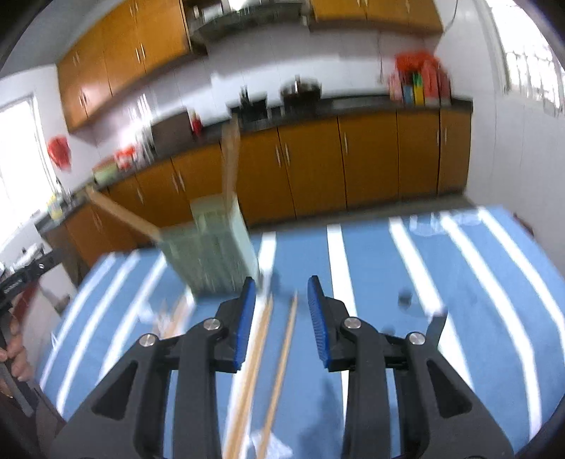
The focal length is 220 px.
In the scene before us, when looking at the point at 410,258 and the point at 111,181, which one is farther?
the point at 111,181

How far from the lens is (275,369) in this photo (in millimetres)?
227

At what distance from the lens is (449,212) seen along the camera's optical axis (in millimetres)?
1304

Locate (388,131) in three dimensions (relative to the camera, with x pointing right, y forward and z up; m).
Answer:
(0.701, 1.201, 0.650)

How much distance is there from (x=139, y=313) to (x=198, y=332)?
0.384 metres

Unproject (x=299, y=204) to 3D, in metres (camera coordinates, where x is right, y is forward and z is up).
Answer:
(0.126, 1.531, 0.184)

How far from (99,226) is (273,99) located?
5.892 feet

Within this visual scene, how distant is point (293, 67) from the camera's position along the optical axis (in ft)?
4.681

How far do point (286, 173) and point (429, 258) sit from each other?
3.905 ft

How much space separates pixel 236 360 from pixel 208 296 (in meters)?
0.307

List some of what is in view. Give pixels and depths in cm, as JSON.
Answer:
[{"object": "holder", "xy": [215, 254], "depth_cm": 28.6}, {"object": "cloth", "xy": [309, 385], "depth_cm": 20.1}]

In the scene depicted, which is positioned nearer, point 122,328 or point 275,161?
point 122,328

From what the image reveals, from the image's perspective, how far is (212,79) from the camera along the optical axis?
1471 millimetres

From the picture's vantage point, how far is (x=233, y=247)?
27.8cm

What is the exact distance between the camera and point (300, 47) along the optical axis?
1321 mm

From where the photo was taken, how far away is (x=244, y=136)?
4.121ft

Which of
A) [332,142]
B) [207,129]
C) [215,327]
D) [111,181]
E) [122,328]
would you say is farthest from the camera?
[207,129]

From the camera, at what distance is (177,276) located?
0.409m
